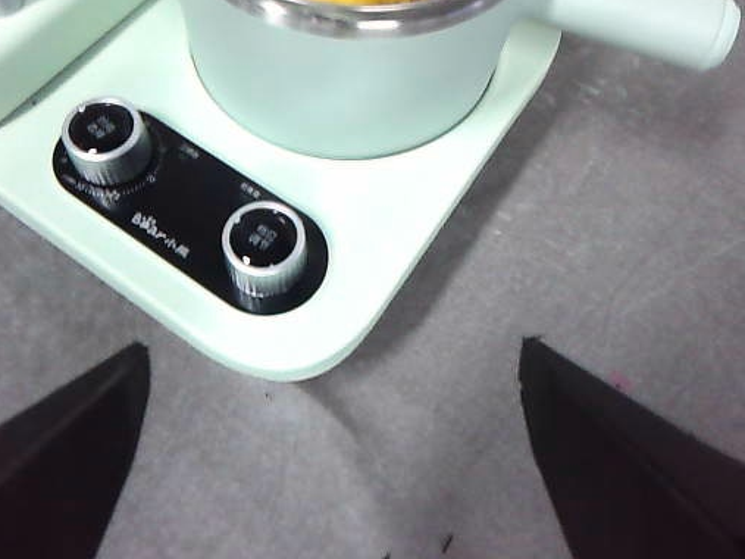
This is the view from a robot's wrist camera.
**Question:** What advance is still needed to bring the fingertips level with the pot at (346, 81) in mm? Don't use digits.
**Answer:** One hundred forty-nine millimetres

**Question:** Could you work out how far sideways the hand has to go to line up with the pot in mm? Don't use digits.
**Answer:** Right by four millimetres

